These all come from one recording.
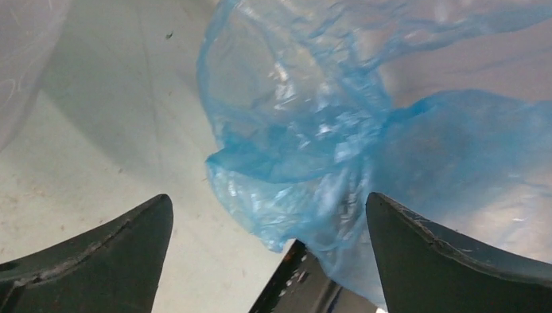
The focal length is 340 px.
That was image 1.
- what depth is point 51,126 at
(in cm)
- 26.2 cm
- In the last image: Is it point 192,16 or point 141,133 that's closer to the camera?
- point 141,133
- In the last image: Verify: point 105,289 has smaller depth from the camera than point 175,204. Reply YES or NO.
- YES
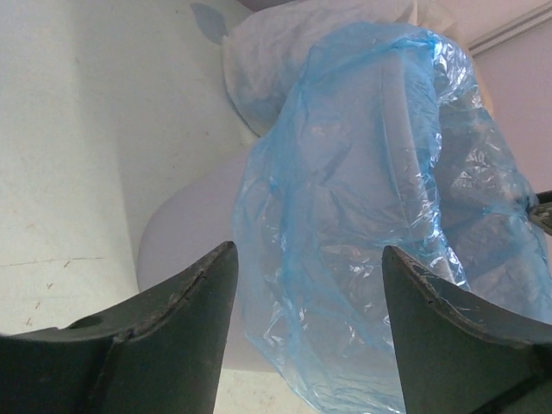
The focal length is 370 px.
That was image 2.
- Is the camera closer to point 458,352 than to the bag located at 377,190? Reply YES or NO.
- YES
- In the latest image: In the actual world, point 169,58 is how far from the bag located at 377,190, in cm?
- 35.6 cm
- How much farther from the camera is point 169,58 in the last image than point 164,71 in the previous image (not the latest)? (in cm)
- 9.4 cm
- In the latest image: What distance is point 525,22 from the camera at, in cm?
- 74.5 cm
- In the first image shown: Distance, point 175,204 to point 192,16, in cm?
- 22.3 cm
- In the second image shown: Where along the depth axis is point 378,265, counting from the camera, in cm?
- 16.6 cm
